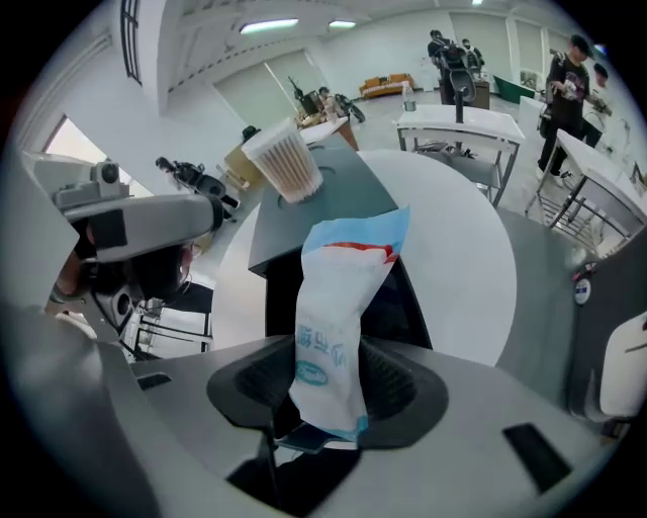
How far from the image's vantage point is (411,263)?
157mm

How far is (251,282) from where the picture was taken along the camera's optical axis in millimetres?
255

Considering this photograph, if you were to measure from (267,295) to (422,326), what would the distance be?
139 millimetres

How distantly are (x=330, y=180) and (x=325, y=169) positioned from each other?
1.25 inches

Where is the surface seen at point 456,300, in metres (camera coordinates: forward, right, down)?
(0.119, 0.124, 0.037)

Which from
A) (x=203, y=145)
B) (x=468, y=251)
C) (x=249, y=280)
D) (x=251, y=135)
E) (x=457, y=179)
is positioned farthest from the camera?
(x=251, y=135)

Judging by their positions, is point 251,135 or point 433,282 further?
point 251,135

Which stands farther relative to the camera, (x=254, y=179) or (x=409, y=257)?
(x=254, y=179)

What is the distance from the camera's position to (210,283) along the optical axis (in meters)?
1.981

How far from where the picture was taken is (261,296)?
229 millimetres

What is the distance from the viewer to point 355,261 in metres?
0.097

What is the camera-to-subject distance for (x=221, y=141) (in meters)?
2.384

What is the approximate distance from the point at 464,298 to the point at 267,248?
20.1cm

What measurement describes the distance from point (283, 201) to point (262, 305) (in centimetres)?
15.3

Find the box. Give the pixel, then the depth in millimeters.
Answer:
(339, 198), 139 millimeters

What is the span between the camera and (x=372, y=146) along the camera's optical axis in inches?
84.28

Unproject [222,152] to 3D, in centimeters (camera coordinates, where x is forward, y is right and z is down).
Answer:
(250.3, -221.0, -233.7)

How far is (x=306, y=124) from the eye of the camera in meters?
3.270
